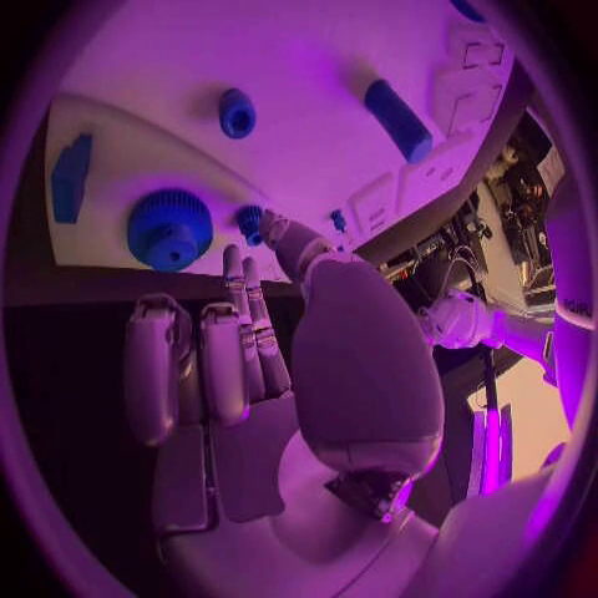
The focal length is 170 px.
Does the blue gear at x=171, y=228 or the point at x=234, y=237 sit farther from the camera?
The point at x=234, y=237
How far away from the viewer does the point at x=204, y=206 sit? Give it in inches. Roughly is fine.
Around 4 in
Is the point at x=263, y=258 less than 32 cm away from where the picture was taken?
Yes
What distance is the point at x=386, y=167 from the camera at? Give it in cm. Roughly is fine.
Around 13 cm
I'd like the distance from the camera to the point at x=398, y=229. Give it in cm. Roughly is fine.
Around 32 cm
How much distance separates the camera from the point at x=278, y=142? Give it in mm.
Around 81 mm
